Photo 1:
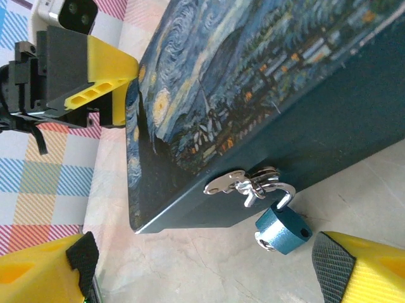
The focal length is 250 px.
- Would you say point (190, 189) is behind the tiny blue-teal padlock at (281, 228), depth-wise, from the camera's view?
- no
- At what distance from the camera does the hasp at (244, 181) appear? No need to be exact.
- about 105 millimeters
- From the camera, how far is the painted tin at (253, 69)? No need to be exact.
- about 85 millimeters
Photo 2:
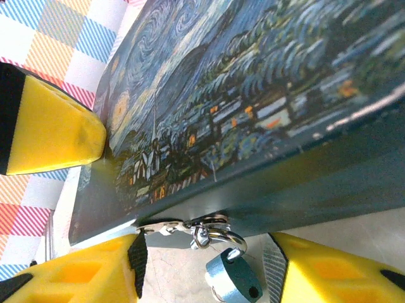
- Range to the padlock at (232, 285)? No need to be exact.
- about 108 millimeters
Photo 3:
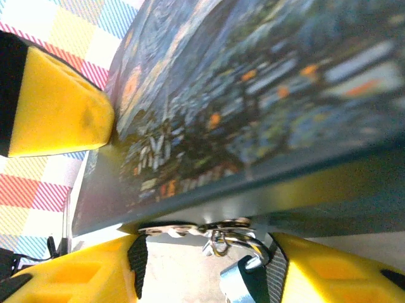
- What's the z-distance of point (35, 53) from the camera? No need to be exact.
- about 119 millimeters
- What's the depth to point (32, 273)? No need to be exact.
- about 65 millimeters
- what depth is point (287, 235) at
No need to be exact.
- about 85 millimeters
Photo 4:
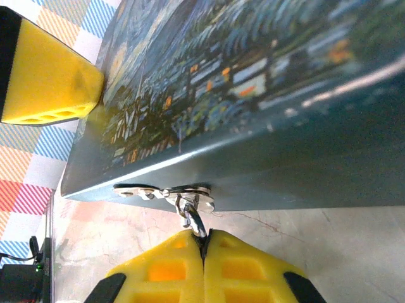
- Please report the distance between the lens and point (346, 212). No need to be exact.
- about 90 millimeters
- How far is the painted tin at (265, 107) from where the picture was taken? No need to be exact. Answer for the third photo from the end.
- about 47 millimeters
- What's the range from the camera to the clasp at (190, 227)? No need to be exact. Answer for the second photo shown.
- about 88 millimeters
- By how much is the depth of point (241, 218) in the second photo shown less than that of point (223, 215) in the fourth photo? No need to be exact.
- 51 millimeters
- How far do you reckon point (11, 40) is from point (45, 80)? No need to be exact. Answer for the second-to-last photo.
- about 29 millimeters
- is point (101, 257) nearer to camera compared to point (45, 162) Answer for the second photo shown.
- yes
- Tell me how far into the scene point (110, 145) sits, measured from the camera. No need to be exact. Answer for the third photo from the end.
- about 123 millimeters
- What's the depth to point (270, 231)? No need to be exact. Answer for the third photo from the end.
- about 120 millimeters
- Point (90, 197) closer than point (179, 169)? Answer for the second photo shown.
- no
